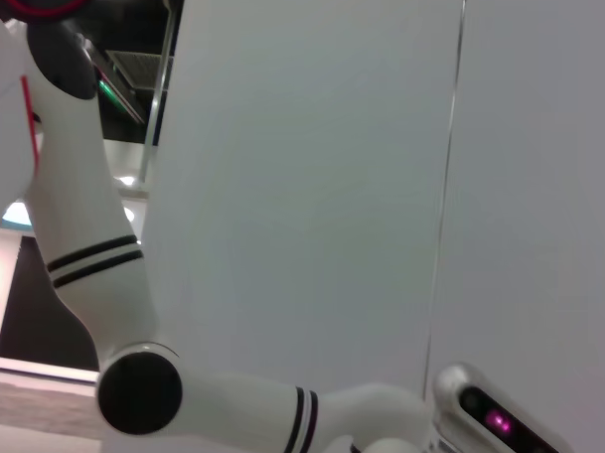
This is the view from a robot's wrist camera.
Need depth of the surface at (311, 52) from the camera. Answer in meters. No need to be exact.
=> 0.87 meters.
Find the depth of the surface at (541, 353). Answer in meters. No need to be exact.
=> 0.76 meters.
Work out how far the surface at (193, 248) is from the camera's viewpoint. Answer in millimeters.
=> 828 millimeters.
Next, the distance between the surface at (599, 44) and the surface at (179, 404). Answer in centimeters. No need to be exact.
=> 73 centimeters.
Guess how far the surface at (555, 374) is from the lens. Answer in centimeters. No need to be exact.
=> 76 centimeters.
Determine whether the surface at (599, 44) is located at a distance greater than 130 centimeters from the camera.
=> No.
